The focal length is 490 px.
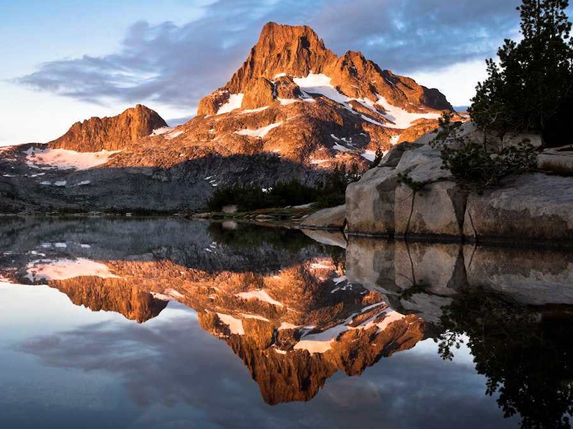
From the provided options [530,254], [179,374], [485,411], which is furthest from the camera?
[530,254]

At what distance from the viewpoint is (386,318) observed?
7.13 meters

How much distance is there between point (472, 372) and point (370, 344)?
139 centimetres

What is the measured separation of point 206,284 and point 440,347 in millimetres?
6217

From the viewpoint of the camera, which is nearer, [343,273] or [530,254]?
[343,273]

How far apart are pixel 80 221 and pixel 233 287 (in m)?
54.3

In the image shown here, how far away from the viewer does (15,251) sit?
17615 millimetres

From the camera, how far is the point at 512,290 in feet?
28.8

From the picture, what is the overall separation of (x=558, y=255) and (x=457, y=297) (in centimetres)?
811

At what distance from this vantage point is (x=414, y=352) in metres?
5.44

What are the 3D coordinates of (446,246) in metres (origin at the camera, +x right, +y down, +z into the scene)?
(5.97, 1.21, 18.22)

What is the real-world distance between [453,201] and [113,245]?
15036 millimetres

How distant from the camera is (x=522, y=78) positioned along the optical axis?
77.0ft

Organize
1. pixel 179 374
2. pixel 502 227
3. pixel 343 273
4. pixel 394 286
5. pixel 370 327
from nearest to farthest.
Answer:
pixel 179 374, pixel 370 327, pixel 394 286, pixel 343 273, pixel 502 227

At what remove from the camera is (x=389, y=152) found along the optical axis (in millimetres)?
32422

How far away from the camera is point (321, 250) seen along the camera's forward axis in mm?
18726

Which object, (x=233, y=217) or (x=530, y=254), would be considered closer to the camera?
(x=530, y=254)

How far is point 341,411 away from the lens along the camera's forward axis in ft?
12.4

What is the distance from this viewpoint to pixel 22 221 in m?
59.5

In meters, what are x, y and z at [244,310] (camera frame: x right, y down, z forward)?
(-0.69, 1.56, 7.85)

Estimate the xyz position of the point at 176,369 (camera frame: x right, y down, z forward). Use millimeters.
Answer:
(-1063, 1500, 4679)

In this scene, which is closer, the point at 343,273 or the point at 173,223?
the point at 343,273

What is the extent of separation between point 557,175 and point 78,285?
17.4m
